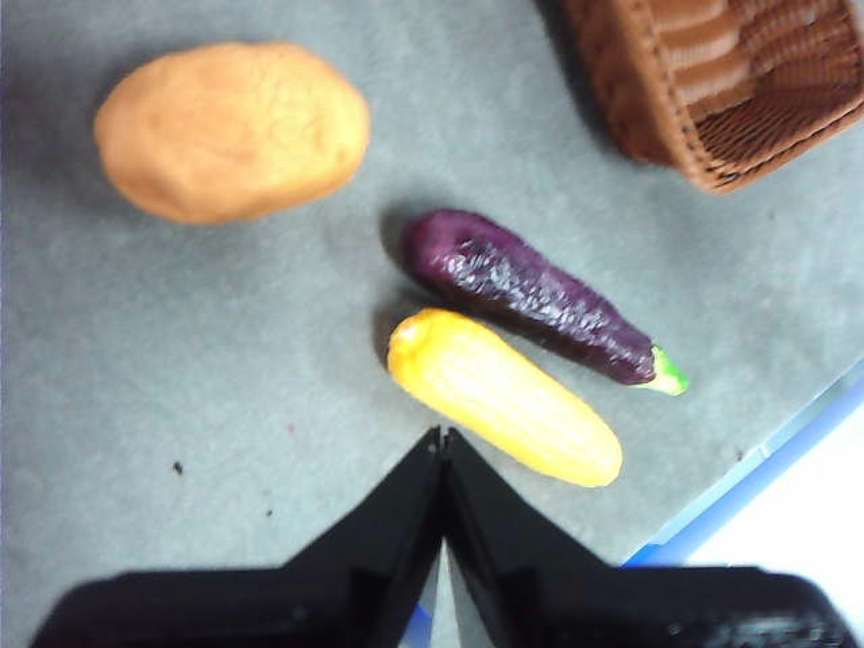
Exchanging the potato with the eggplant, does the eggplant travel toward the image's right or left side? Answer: left
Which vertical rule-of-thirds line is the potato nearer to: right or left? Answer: left
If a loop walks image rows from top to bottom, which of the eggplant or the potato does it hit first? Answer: the potato
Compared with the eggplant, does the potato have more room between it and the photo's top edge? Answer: no
